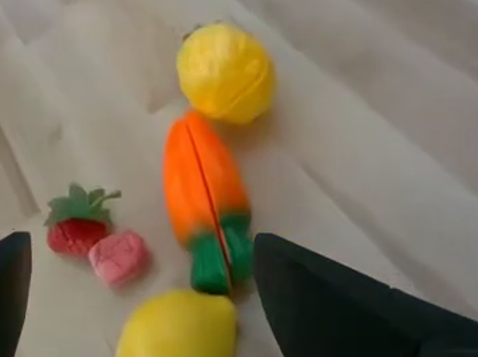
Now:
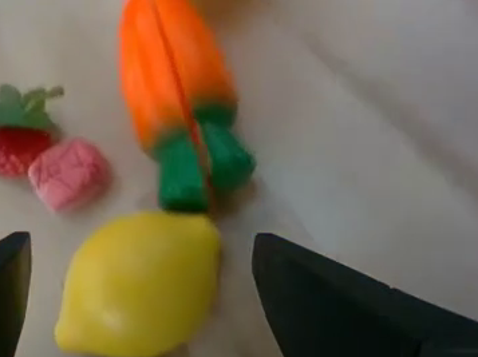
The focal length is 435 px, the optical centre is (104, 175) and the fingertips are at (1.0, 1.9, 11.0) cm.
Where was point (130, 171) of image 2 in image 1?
[168, 258]
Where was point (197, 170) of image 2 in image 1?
[221, 262]
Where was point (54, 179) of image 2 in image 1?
[109, 260]
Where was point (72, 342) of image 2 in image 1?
out of view
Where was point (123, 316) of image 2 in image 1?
out of view
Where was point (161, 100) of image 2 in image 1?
[195, 208]
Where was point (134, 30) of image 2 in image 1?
[176, 152]
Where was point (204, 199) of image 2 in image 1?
[226, 285]
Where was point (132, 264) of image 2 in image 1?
[172, 330]
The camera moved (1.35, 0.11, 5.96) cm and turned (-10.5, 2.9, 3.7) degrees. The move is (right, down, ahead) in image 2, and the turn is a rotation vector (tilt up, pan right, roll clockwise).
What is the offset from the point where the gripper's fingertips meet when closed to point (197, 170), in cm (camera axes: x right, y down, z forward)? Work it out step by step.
In image 1: (221, 262)
Lens distortion: small
Without the rotation = (221, 262) rotated by (10.5, -2.9, -3.7) degrees = (198, 174)
Parallax in y = 174 − 170 = 4 px, too small to triangulate
Depth ≈ 14.7 cm
Right of the camera = (x − centre x) × depth ÷ focal length = (197 − 104) × 14.7 ÷ 435 = 3.1 cm
Down from the camera = (y − centre y) × depth ÷ focal length = (170 − 175) × 14.7 ÷ 435 = -0.2 cm
From the fingertips = (right, down, depth) − fingertips = (3.1, -0.2, 14.7) − (1.0, 1.9, 11.0) = (2.1, -2.1, 3.7) cm
If I closed now, would that point be between the fingertips? no
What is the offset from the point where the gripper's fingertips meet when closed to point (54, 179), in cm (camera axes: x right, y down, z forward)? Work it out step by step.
In image 1: (109, 260)
Lens distortion: small
Without the rotation = (109, 260) rotated by (10.5, -2.9, -3.7) degrees = (90, 179)
Parallax in x = 90 − 54 = 36 px
Pixels from centre = 90 − 104 = -14 px
Depth = (focal length × move right − pixels from centre × move ahead) ÷ parallax = (435 × 1.35 − (-14) × 5.96) ÷ 36 = (587.25 − (-83.44)) ÷ 36 = 670.69 ÷ 36 = 18.6 cm
Right of the camera = (x − centre x) × depth ÷ focal length = (54 − 104) × 18.6 ÷ 435 = -2.1 cm
Down from the camera = (y − centre y) × depth ÷ focal length = (179 − 175) × 18.6 ÷ 435 = 0.2 cm
From the fingertips = (right, down, depth) − fingertips = (-2.1, 0.2, 18.6) − (1.0, 1.9, 11.0) = (-3.1, -1.7, 7.6) cm
If I closed now, would that point be between the fingertips? no
